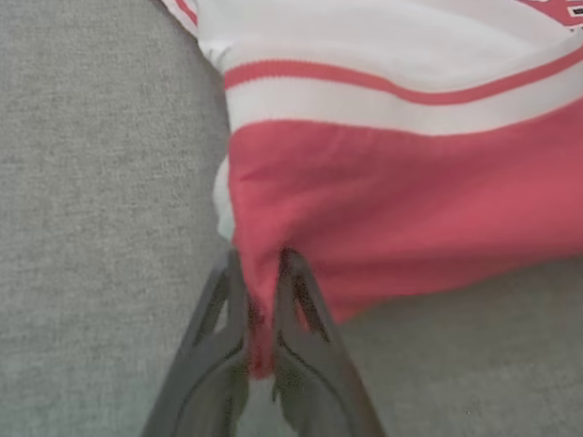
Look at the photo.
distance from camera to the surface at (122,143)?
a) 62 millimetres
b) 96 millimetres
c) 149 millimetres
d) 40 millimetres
c)
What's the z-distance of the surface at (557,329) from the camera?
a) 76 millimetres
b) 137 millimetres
b)
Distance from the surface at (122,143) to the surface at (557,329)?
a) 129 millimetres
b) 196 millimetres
a)
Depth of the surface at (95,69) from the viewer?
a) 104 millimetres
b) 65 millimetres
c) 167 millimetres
c)
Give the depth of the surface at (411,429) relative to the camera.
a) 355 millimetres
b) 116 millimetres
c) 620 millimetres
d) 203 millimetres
b)
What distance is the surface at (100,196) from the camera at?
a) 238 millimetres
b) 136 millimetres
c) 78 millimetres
b)
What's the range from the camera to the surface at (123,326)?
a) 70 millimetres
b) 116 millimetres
b)
